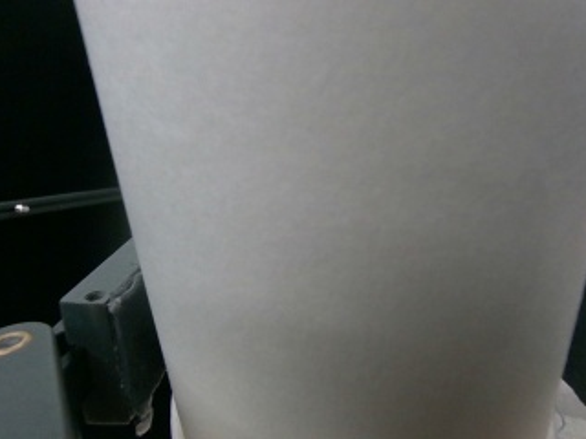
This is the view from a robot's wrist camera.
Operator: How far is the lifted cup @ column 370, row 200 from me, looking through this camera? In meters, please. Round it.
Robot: 0.04
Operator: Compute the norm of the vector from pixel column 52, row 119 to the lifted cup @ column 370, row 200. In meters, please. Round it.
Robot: 1.19
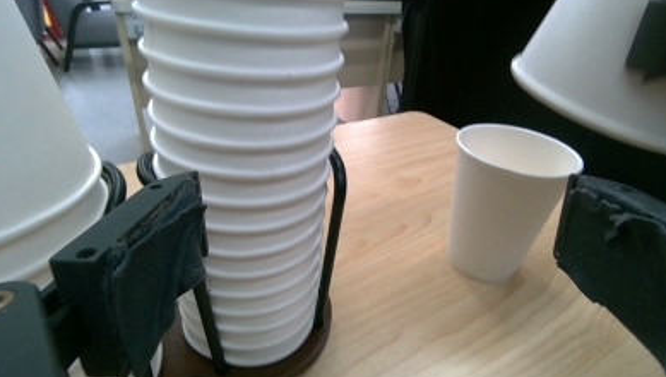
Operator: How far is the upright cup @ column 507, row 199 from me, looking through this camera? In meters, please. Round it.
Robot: 0.25
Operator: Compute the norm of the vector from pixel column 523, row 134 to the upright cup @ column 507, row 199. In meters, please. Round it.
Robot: 0.08
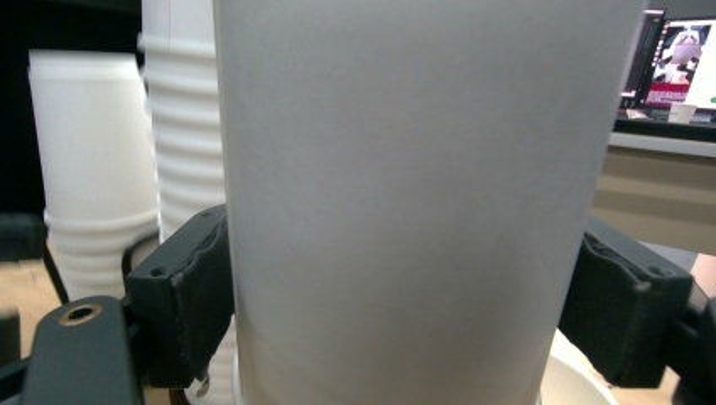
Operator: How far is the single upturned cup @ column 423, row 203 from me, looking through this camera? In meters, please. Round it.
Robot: 0.05
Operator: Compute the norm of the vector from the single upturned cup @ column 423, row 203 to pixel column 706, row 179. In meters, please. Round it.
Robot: 1.72
